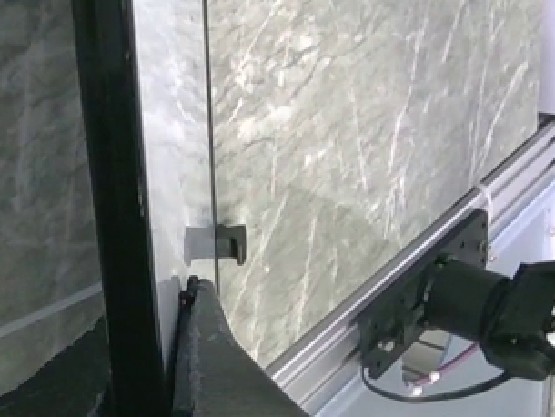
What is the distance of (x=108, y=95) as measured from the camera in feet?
0.23

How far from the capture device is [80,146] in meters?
0.34

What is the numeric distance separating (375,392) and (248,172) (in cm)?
28.7

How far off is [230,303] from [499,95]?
0.37 metres

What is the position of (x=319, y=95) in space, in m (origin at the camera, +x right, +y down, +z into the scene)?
(0.027, -0.075, 0.477)

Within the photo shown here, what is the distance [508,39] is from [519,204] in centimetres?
19.1

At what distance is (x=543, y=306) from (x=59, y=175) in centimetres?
38.1

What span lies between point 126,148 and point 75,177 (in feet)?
0.92

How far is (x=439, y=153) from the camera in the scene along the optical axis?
24.61 inches

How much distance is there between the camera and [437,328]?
2.105ft

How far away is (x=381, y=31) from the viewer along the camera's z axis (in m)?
0.52

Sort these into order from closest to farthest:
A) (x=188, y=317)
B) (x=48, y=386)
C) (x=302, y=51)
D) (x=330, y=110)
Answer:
(x=48, y=386), (x=188, y=317), (x=302, y=51), (x=330, y=110)

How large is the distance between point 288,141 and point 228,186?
0.06m

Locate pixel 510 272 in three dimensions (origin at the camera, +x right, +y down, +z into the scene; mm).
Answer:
(252, 70, 810)

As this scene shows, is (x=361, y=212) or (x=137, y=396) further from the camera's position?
(x=361, y=212)

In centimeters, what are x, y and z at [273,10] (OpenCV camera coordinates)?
(-0.3, -11.8, 42.4)

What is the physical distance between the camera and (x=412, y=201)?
609mm

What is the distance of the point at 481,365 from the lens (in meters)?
0.81

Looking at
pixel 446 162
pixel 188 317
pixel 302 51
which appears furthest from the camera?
pixel 446 162

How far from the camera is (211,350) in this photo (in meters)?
0.10

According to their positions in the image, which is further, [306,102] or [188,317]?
[306,102]

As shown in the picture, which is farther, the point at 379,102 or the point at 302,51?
the point at 379,102

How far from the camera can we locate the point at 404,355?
664 mm
